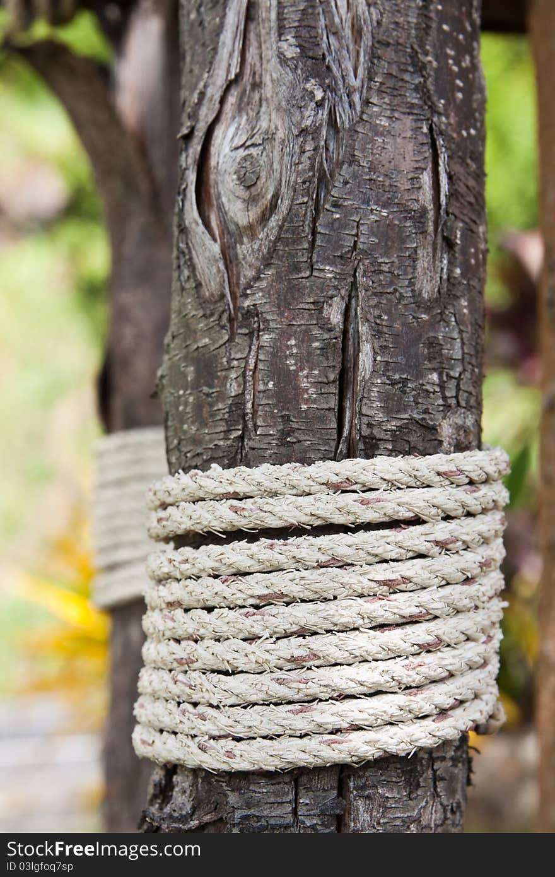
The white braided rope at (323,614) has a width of 16.0 cm.
